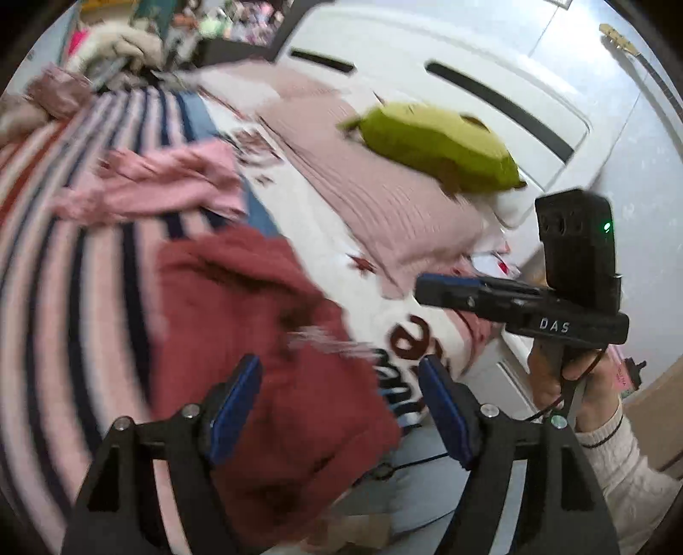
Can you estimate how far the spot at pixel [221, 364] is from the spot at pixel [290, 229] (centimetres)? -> 23.5
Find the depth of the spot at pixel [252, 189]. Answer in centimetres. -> 40.5
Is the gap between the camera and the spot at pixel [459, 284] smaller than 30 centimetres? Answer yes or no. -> yes
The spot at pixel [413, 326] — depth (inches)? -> 13.1
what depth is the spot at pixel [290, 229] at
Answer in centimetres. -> 37.1
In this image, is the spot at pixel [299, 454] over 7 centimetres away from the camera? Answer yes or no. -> yes
